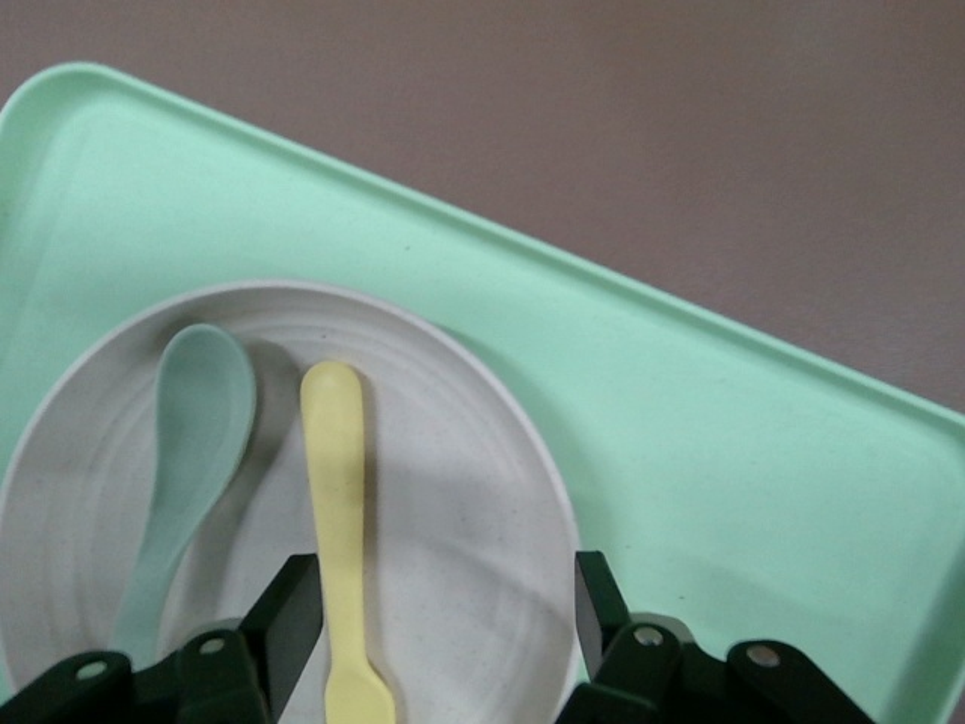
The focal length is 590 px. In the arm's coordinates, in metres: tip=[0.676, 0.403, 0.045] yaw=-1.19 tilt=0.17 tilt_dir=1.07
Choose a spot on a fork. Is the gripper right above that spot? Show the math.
Fork: at (341, 527)
Going straight down, the gripper lands at: (467, 535)
Gap right in the image ~ -0.042 m
Gap up in the image ~ 0.005 m
Image right, in the arm's axes = (cos(yaw), sin(yaw)) = (cos(-1.19), sin(-1.19)) = (0.372, -0.928)
Image up, in the arm's axes = (-sin(yaw), cos(yaw)) = (0.928, 0.372)
Move = gap right * image right + gap up * image up = -0.042 * (0.372, -0.928) + 0.005 * (0.928, 0.372) = (-0.011, 0.041) m
Goal = tip + move = (0.676, 0.403) + (-0.011, 0.041) = (0.665, 0.444) m
Distance to move = sqrt((-0.011)**2 + 0.041**2) = 0.042 m
Lined up (within 0.02 m)? 0.042 >= 0.02, so no
